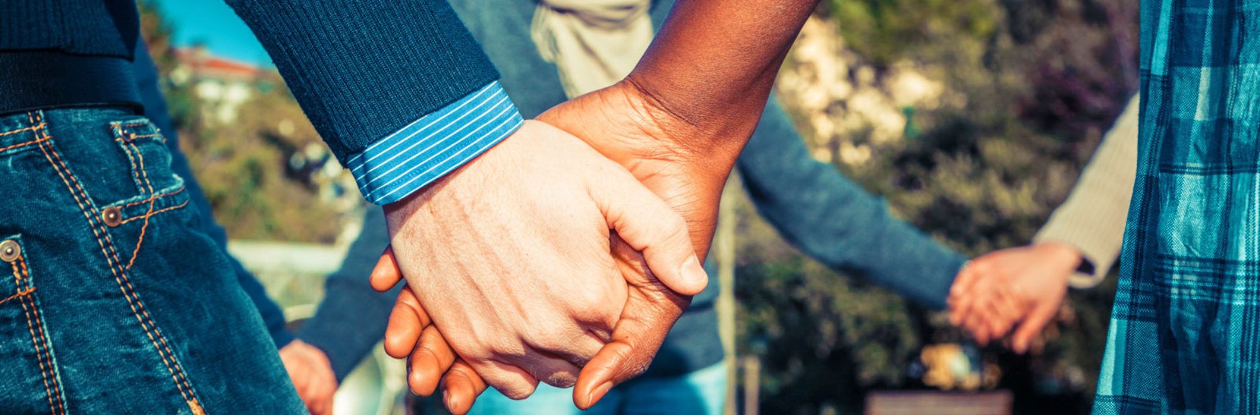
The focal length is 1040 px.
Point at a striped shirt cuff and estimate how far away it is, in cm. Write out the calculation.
Pixel: (433, 145)
Edge pixels: (359, 185), (511, 103)
Span in pixels = √((511 − 359)² + (185 − 103)²) = 173 px
Physical span ≈ 8.0 cm
Distance from the camera = focal length × physical span ÷ span in pixels = 1040 × 8.0 ÷ 173 = 48.1 cm
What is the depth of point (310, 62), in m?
0.465
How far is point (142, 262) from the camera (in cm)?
44.6
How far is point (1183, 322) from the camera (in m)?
0.424
